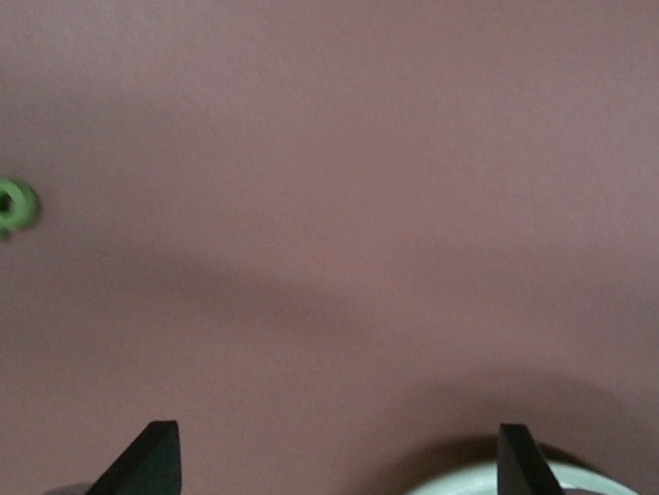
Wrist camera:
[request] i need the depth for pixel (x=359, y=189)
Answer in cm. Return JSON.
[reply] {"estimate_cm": 27.5}
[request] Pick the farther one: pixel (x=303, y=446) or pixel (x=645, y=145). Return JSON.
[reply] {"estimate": "pixel (x=303, y=446)"}
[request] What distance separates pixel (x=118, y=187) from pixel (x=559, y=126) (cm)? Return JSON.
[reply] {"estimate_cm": 22.2}
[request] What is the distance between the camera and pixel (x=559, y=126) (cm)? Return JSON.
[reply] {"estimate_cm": 25.9}
